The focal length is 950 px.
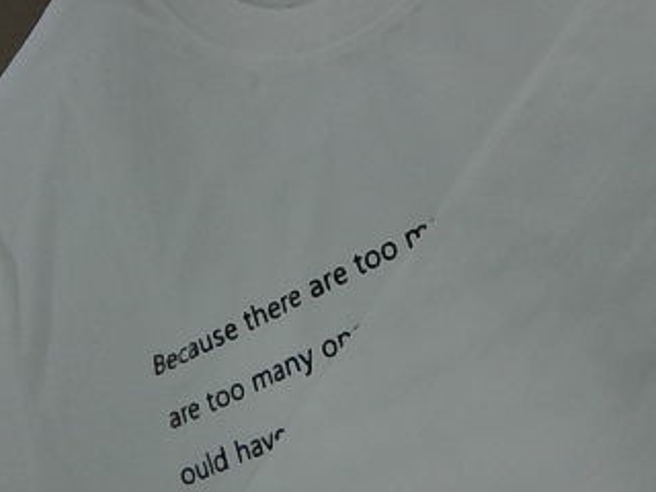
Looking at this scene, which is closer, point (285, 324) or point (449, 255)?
point (449, 255)

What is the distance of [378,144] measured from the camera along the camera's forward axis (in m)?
0.350

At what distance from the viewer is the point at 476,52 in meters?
0.330

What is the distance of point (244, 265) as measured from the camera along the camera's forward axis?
38.1 centimetres

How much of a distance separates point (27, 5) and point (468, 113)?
242mm

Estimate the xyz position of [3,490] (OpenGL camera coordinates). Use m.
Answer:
(-0.148, -0.111, -0.449)

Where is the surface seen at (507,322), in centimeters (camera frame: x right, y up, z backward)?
(6.0, -2.6, -32.0)

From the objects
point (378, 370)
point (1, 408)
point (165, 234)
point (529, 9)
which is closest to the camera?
point (529, 9)

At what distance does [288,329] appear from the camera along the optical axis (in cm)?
36.9

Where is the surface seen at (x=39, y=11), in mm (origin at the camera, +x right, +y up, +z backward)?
(-138, 113, -451)

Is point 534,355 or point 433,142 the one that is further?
point 433,142

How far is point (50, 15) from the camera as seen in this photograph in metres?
0.448

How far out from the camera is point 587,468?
304 mm

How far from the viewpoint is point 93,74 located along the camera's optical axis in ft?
1.411

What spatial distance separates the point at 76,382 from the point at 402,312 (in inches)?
6.52

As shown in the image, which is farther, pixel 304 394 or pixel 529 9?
pixel 304 394

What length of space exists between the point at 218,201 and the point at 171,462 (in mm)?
107

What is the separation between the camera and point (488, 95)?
0.327m

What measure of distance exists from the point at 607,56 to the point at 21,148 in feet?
0.923

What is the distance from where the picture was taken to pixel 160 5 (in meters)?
0.410

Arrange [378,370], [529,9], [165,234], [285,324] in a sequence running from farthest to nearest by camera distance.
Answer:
[165,234]
[285,324]
[378,370]
[529,9]

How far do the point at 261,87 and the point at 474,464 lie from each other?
16.6cm

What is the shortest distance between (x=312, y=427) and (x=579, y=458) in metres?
0.101
